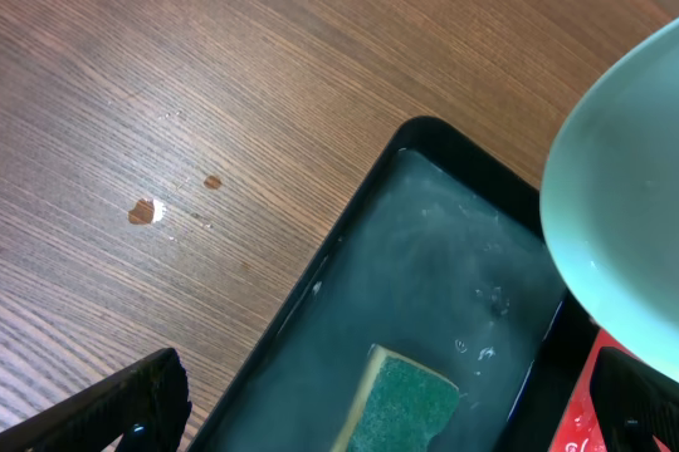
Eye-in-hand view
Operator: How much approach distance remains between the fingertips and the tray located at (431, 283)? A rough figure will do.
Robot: 0.17 m
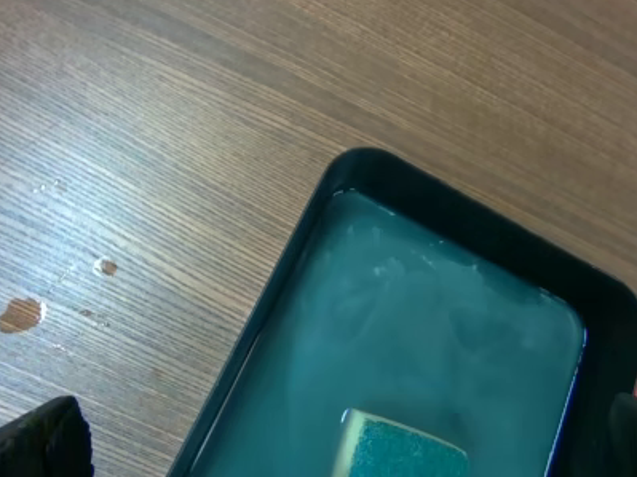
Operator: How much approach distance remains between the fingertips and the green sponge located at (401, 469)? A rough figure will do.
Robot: 0.09 m
